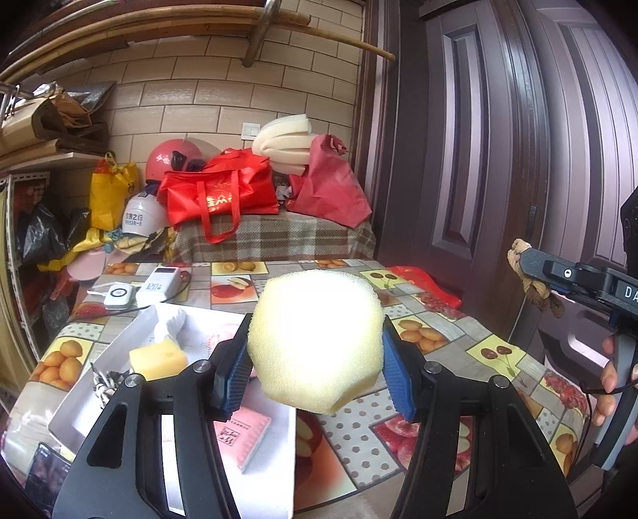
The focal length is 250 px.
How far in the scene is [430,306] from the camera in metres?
0.547

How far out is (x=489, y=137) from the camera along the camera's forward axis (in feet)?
2.020

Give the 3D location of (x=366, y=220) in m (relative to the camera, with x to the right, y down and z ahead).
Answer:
(0.187, -0.151, 0.887)

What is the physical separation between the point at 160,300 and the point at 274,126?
2.301 ft

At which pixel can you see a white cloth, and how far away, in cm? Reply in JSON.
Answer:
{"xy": [172, 323], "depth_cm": 31.0}

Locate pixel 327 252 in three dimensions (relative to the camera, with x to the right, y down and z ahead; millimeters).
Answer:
(40, -33, 876)

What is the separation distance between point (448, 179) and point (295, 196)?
604mm

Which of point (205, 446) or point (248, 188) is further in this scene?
point (248, 188)

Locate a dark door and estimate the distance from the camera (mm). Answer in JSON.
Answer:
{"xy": [498, 160], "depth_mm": 594}

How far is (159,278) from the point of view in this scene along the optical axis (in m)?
0.442

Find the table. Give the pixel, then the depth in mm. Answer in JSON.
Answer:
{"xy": [438, 343], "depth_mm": 406}

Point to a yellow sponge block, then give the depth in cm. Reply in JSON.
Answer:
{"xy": [158, 359], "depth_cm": 19.2}

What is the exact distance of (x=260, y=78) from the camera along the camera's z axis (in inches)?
35.52

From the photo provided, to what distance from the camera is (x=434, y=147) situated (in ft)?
2.835

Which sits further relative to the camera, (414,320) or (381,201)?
(381,201)

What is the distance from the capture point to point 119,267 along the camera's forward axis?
517mm

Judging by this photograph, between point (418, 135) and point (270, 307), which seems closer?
point (270, 307)

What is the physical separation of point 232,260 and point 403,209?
69.4cm

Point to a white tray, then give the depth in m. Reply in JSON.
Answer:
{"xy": [120, 351], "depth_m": 0.241}

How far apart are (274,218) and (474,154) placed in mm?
762

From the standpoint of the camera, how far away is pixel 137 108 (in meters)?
0.725

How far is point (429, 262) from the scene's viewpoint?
3.055 feet

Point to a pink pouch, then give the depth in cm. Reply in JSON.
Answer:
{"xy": [243, 433], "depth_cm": 17.9}
